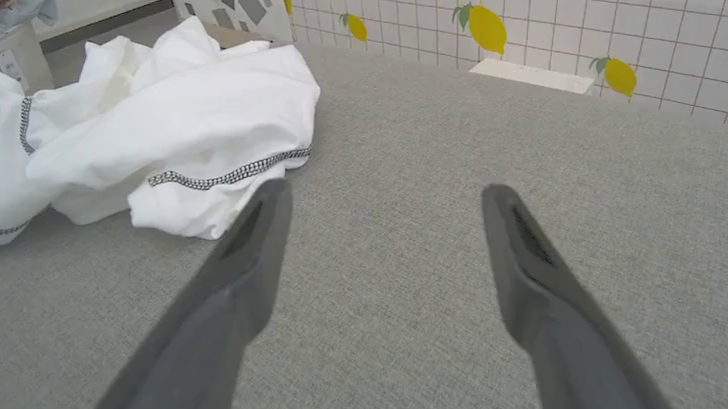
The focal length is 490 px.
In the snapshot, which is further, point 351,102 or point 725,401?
point 351,102

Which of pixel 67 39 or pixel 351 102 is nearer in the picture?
pixel 351 102

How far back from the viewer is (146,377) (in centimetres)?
6.5

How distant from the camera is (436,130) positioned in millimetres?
355

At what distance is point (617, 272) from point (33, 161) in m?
0.309

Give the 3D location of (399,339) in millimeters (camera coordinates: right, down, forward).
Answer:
(16, 59, 225)

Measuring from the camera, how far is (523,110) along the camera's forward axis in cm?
37.6

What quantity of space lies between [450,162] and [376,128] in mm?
70

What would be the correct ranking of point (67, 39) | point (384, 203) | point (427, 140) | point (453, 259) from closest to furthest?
point (453, 259) < point (384, 203) < point (427, 140) < point (67, 39)

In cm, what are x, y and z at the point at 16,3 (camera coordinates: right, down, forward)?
(-89.2, -51.4, 120.3)

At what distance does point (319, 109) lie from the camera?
40.2cm

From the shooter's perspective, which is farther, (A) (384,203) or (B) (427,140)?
(B) (427,140)

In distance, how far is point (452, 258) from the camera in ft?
0.842

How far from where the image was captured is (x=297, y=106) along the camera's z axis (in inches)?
12.48

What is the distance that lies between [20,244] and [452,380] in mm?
277

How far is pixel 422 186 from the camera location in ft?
0.997

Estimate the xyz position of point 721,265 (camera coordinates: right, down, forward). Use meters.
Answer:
(0.170, 0.029, 0.234)

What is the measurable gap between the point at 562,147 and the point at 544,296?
271 mm

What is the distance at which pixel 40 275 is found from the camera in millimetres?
289

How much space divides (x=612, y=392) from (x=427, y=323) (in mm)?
167

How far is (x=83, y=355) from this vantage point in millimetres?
244

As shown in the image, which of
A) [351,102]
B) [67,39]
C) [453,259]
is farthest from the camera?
[67,39]

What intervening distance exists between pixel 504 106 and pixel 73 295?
0.315 meters
